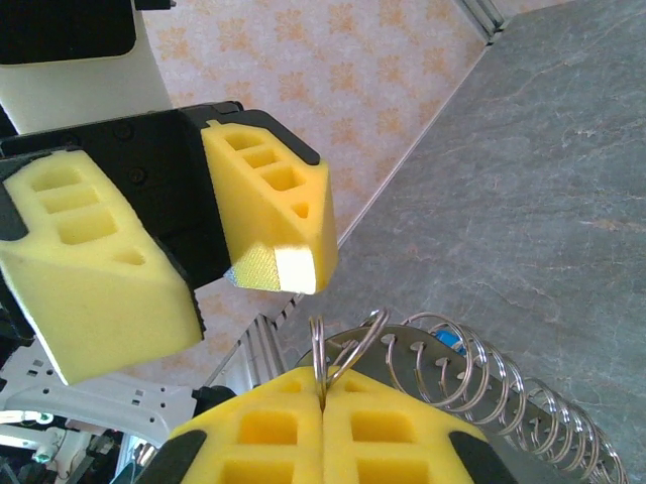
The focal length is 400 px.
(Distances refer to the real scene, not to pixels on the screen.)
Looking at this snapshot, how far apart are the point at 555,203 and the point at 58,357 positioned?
44.8 centimetres

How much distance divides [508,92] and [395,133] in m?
0.24

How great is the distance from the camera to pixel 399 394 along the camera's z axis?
0.08 m

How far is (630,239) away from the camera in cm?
33.5

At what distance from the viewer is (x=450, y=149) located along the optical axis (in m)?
0.61

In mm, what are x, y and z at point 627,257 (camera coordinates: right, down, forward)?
(252, 16, 329)

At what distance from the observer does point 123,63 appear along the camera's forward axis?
0.422 ft

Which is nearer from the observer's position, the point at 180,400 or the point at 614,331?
the point at 614,331

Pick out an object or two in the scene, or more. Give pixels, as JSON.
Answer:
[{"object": "keyring", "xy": [343, 348]}]

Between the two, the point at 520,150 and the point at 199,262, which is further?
the point at 520,150

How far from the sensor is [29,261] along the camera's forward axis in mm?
72

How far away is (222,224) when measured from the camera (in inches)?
5.30

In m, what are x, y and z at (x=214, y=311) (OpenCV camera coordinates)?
(-0.227, 0.146, 0.795)

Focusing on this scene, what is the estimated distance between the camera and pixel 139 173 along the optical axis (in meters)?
0.13

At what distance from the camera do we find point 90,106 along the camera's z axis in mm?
130

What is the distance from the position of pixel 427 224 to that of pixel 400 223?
0.201ft

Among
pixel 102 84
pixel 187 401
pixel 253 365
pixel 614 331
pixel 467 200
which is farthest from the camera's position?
pixel 253 365

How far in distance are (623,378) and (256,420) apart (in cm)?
32.4
